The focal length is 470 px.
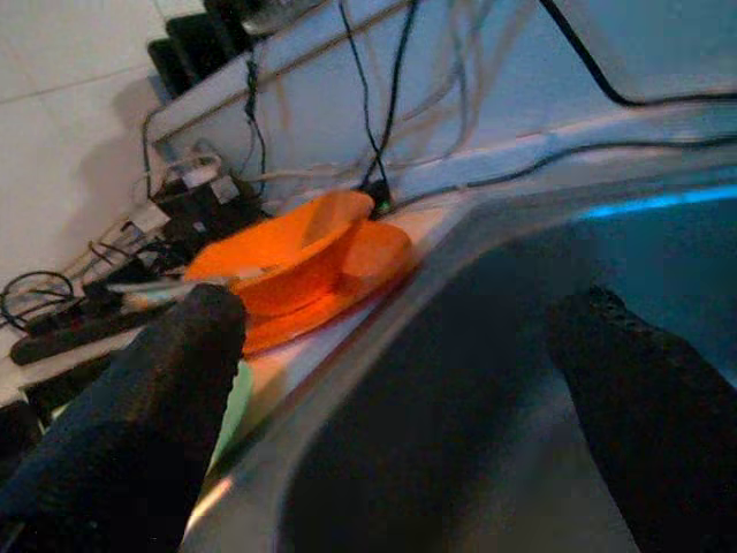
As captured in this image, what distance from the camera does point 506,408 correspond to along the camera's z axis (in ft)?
1.290

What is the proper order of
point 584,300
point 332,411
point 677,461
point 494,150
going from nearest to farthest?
point 677,461
point 584,300
point 332,411
point 494,150

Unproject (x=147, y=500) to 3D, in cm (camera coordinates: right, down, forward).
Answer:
(-2.9, 3.1, 6.2)

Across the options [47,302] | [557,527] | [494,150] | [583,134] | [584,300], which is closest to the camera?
[584,300]

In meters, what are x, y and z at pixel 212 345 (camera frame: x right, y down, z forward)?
(-0.027, 0.013, 0.082)

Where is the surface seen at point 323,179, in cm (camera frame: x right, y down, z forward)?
(-6.1, -12.8, 64.5)

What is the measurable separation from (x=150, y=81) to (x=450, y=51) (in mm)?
650

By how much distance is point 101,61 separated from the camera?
0.809 m

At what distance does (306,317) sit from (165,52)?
658mm

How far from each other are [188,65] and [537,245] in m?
0.649

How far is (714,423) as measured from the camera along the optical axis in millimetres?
61

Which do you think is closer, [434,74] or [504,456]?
[504,456]

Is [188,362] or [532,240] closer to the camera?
[188,362]

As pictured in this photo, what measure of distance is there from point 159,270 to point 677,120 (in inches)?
24.93

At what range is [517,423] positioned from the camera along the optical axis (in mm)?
395

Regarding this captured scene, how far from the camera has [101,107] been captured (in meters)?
0.808

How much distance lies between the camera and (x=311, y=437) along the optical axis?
0.261 m

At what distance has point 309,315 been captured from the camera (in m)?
0.383

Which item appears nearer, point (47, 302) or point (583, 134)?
point (583, 134)

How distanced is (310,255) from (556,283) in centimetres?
20.4

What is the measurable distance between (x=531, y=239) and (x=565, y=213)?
0.033 m

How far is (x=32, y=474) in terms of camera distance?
2.10 inches

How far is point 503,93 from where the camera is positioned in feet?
1.489
